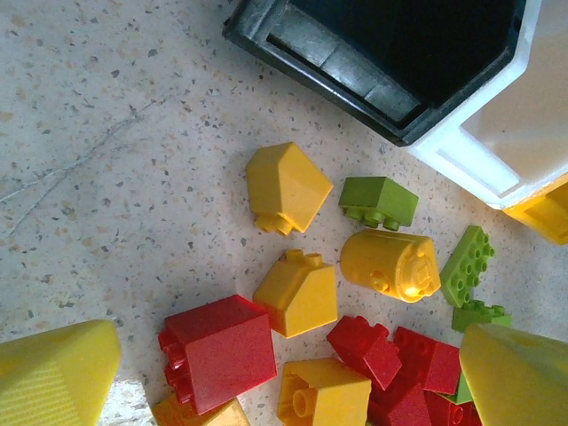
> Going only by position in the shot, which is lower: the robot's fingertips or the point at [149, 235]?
the robot's fingertips
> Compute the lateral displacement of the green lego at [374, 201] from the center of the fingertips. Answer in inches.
1.8 inches to the right
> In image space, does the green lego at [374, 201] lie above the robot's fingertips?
yes
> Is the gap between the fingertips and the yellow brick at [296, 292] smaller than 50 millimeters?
no
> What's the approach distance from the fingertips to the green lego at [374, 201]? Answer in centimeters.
10.5 centimeters
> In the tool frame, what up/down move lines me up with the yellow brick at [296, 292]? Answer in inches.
1.3 inches down
